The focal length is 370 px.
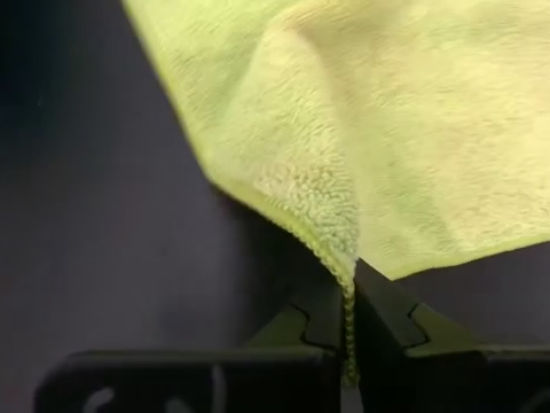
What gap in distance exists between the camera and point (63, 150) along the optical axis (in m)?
0.21

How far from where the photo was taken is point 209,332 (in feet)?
0.64

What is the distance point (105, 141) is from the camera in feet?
0.69

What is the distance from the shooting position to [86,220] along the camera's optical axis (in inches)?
7.96

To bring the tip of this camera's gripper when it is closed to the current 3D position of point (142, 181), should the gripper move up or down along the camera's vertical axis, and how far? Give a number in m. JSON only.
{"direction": "up", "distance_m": 0.033}

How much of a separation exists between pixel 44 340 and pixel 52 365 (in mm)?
13

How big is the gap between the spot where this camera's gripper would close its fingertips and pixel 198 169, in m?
0.12

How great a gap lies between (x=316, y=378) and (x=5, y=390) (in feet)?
0.70

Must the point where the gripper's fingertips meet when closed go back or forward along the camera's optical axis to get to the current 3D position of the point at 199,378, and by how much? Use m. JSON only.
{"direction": "back", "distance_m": 0.072}

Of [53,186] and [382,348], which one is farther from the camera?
[53,186]

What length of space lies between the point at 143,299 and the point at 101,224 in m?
0.05

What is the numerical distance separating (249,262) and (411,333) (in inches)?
5.76

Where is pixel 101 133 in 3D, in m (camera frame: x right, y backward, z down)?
(-0.094, -0.211, -0.040)

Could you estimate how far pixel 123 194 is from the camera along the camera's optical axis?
0.674 ft

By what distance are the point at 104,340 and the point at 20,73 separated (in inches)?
5.97

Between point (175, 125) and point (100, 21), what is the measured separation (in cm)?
7.7

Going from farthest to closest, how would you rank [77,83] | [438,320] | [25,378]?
[77,83], [25,378], [438,320]

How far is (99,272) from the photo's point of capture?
0.20m

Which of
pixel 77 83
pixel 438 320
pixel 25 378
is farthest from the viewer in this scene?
pixel 77 83

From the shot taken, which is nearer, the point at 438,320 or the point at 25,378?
the point at 438,320

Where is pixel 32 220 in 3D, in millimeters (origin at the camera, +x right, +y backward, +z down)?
(-124, -201, 7)

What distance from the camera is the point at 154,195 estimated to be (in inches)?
8.12

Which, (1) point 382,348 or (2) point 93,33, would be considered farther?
(2) point 93,33

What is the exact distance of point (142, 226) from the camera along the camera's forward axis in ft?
0.67

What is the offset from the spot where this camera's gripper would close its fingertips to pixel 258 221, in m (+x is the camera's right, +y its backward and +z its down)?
(-0.029, -0.098, -0.012)

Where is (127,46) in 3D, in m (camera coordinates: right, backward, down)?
(-0.084, -0.221, -0.092)

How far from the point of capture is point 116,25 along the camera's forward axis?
0.22 metres
